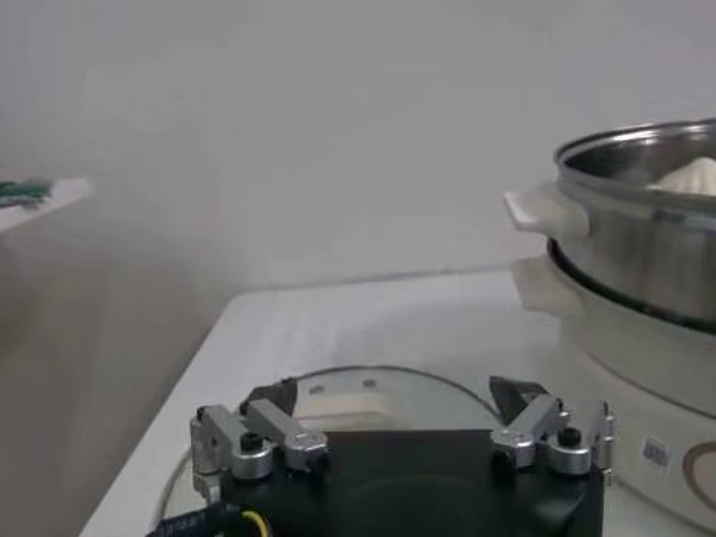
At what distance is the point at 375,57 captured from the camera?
1.995ft

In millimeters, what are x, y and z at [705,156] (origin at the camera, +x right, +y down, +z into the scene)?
(312, -100, 418)

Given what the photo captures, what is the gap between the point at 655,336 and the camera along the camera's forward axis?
269mm

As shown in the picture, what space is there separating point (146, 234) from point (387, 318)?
1.243 ft

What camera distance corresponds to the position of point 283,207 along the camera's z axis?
27.02 inches

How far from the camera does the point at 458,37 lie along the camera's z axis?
596 mm

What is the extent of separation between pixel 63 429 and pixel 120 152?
1.709 ft

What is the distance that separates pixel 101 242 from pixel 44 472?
1.620ft

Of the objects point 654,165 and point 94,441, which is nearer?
point 654,165

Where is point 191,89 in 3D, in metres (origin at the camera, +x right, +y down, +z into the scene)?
(-0.217, -0.233, 0.631)

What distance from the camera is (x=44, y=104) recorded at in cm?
64.4

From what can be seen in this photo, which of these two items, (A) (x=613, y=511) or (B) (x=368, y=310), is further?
(B) (x=368, y=310)

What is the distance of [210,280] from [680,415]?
62.1 centimetres

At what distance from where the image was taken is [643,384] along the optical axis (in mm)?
289

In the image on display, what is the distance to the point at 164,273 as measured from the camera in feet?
2.400

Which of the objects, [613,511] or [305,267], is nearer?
[613,511]

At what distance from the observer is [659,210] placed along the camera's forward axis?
0.248 meters

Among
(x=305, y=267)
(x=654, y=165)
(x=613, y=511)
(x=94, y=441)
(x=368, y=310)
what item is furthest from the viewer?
(x=94, y=441)

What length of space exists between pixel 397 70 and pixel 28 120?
499 mm

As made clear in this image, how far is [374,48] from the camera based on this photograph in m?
0.605

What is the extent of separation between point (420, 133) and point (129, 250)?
1.502 ft

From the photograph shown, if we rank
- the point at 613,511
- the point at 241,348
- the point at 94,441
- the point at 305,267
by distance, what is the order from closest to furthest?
the point at 613,511 < the point at 241,348 < the point at 305,267 < the point at 94,441

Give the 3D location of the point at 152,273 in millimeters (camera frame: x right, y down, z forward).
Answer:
(-311, 8, 732)
